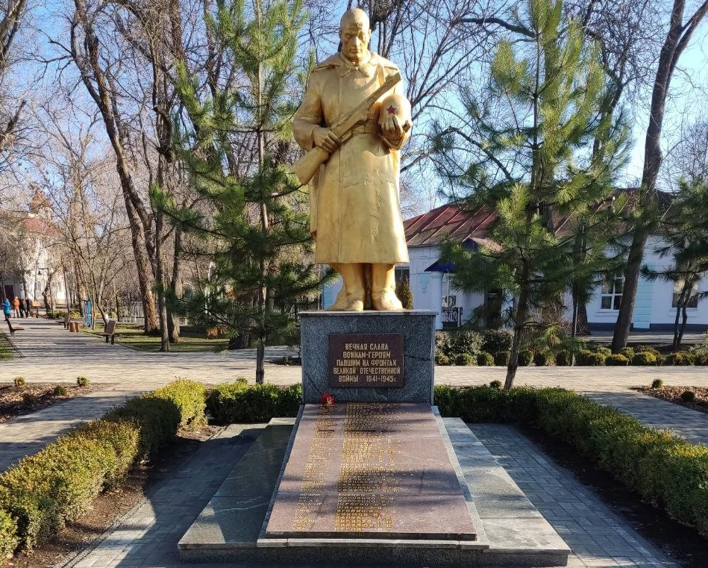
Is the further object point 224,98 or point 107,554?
point 224,98

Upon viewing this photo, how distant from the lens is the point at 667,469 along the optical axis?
4.48 m

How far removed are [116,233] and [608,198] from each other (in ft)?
84.6

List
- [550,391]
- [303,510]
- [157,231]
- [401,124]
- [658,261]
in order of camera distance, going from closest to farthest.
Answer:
[303,510] → [401,124] → [550,391] → [157,231] → [658,261]

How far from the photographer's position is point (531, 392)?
25.4 feet

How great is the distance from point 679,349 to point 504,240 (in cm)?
1230

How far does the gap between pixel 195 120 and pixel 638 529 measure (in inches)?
290

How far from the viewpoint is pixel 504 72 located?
7.95 meters

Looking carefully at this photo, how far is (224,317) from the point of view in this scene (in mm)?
7992

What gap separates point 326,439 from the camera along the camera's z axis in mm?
4345

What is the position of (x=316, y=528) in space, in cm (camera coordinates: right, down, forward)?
(-25, 163, 342)

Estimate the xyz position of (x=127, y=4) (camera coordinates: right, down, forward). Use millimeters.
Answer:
(-5611, -6921, 12738)

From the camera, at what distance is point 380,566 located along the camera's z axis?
3.44 meters

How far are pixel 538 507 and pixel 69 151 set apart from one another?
79.6ft

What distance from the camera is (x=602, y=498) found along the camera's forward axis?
192 inches

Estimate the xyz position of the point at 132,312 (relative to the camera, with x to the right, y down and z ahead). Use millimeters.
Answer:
(-17740, 2271, 41163)

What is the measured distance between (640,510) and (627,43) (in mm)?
11168

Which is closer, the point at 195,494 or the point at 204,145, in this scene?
the point at 195,494

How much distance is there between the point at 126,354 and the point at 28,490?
40.3 ft

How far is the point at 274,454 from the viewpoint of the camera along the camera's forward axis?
5.24 meters

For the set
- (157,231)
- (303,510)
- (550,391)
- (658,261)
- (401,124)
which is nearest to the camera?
(303,510)

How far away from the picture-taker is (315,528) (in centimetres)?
343

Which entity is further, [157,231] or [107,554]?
[157,231]
